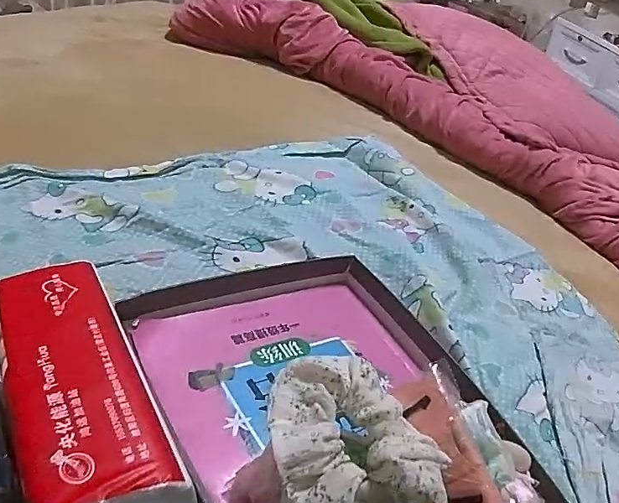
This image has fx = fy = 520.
Seen from the camera, the point at x=538, y=40 lies at a depth of 213.8cm.
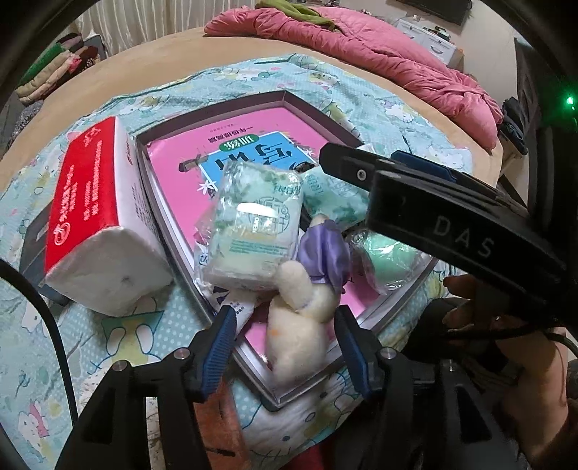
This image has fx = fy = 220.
Seen from the camera, the point at x=425, y=132 lies at a depth of 32.3cm.
